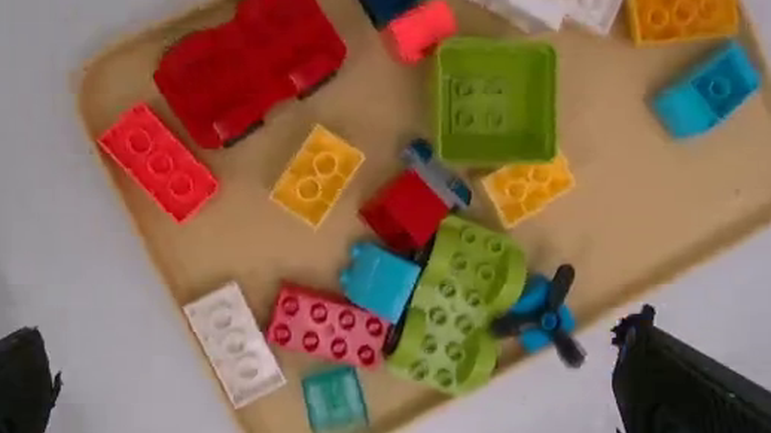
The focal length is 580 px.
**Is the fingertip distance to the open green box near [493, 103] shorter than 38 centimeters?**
yes

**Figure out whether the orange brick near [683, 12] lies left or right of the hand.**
The answer is right.

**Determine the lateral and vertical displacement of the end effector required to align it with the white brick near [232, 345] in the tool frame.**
To center the white brick near [232, 345] on the tool axis, the gripper moves 5.5 centimeters left and 16.6 centimeters down.

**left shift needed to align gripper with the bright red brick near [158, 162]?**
yes

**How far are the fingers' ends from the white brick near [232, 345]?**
24.3 centimeters in a straight line.

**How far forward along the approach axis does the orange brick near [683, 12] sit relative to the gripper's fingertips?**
The orange brick near [683, 12]: 26.4 centimeters.

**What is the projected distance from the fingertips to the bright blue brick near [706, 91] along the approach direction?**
24.7 centimeters or so.

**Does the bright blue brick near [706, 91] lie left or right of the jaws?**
Confirmed: right.

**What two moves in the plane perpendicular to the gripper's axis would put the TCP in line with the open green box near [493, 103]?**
Aligning the claw with the open green box near [493, 103] in the gripper's own frame takes 8.9 centimeters right and 4.7 centimeters down.

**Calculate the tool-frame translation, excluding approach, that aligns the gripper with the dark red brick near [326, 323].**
The sideways and vertical offset from the gripper's axis to the dark red brick near [326, 323] is 0.3 centimeters left and 15.4 centimeters down.

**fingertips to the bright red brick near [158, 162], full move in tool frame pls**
The gripper should go 9.4 centimeters left, 7.3 centimeters down and 20.8 centimeters forward.

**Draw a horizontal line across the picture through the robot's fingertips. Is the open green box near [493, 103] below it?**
No.

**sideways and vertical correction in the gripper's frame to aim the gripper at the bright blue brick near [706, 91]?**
You'd move 21.9 centimeters right and 4.7 centimeters down.

